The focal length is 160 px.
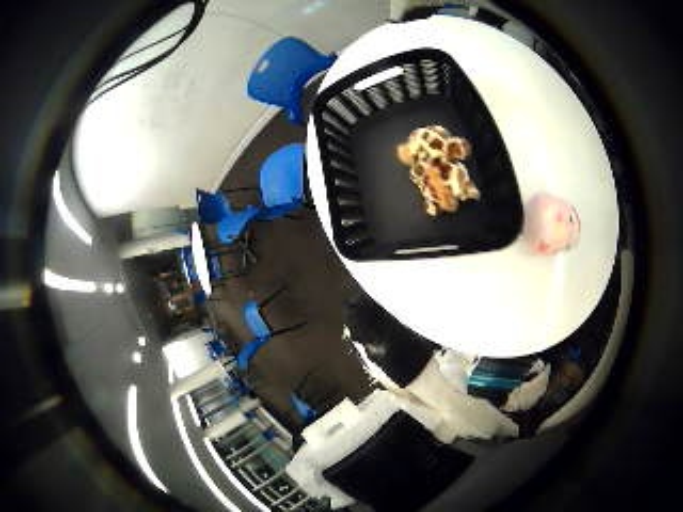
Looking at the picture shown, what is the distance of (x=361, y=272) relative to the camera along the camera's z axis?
41.8cm

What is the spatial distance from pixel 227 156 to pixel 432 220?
10.294 feet

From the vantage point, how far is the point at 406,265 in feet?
1.153

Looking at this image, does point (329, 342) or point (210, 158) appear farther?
point (210, 158)

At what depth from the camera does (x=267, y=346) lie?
101.99 inches

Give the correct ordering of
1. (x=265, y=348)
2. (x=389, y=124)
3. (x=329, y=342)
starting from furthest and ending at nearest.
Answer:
1. (x=265, y=348)
2. (x=329, y=342)
3. (x=389, y=124)

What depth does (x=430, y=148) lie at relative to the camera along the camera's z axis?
206 mm

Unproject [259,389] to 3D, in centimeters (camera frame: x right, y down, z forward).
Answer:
(-253.8, 439.1, 376.6)

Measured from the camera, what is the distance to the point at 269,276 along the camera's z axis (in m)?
2.113

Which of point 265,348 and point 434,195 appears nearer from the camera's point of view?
point 434,195

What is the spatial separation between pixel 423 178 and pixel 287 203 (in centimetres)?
71.5

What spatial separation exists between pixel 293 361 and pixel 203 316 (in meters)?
5.191

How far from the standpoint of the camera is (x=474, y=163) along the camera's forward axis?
226mm

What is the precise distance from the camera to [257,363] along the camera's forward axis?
10.465 feet

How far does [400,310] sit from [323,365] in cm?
201.4

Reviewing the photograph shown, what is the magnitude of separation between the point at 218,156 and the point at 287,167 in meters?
2.202

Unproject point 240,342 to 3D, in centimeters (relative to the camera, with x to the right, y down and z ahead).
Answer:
(-265.7, 243.8, 354.7)

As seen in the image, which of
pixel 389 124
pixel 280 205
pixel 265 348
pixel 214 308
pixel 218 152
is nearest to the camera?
pixel 389 124

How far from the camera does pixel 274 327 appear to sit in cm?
230.1

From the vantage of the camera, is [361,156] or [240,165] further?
[240,165]

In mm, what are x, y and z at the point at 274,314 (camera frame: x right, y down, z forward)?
(-969, 942, 2228)

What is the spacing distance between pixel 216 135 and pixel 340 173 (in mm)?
2617

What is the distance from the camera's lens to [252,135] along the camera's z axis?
188.3 cm
